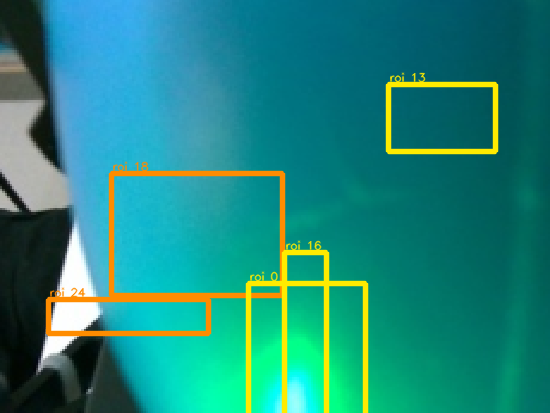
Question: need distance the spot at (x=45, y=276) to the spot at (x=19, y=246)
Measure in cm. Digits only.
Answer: 4.4

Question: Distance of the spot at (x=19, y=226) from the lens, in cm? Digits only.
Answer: 39.4

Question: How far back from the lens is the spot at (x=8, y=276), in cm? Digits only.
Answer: 37.1

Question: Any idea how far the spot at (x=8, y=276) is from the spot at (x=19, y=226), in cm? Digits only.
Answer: 4.8

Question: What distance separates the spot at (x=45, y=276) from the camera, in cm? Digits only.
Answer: 36.5

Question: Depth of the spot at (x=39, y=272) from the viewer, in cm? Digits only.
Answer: 36.7

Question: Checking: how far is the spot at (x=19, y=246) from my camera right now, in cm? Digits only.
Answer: 38.3

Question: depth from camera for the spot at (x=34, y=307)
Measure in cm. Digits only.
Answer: 35.6

